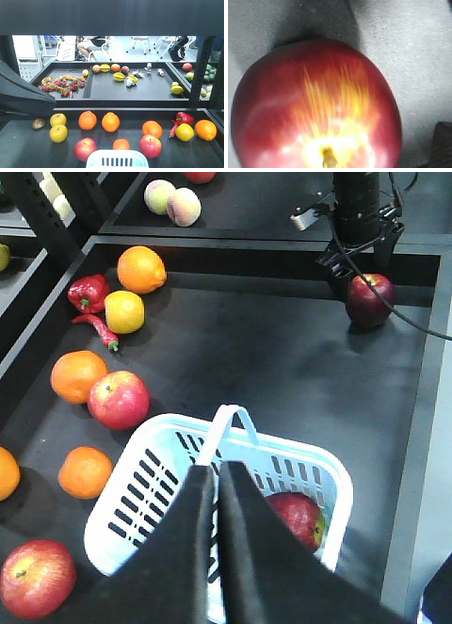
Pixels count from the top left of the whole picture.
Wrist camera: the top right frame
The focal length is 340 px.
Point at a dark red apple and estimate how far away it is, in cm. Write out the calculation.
Position in the image: (317, 127)
Edge pixels: (235, 149), (397, 107)
Span in pixels = sqrt((397 - 235)^2 + (149 - 107)^2) = 167 px
Actual span: about 6.5 cm
Depth = focal length * actual span / span in pixels = 340 * 6.5 / 167 = 13.2 cm
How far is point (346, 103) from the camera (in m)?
0.121
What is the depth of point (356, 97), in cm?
12.3
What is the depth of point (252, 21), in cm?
17.6
